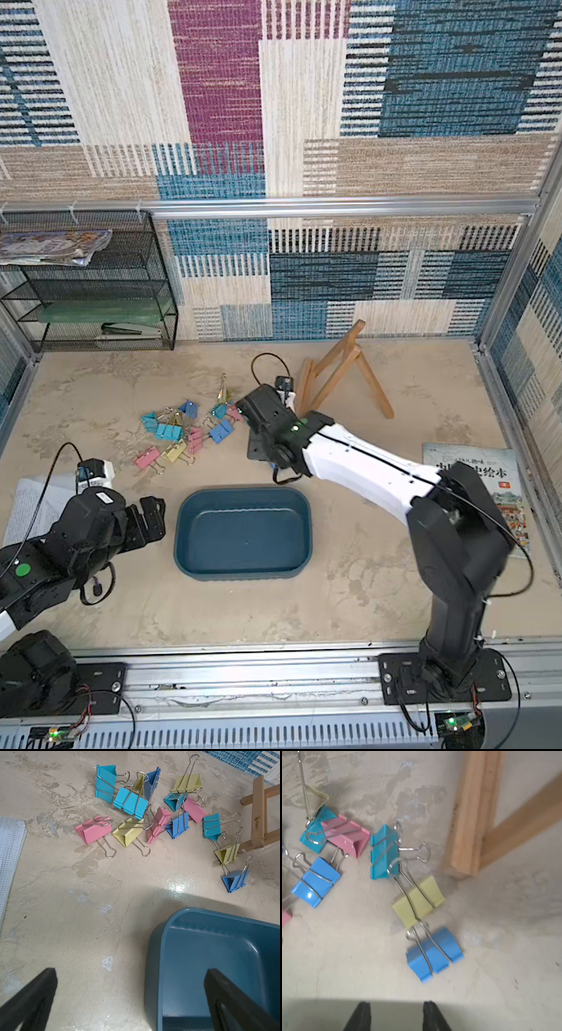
the blue clip located at [434, 953] offset from gripper (L/R):
3.7 cm to the right
end effector to the blue clip located at [434, 953] axial:
9.2 cm
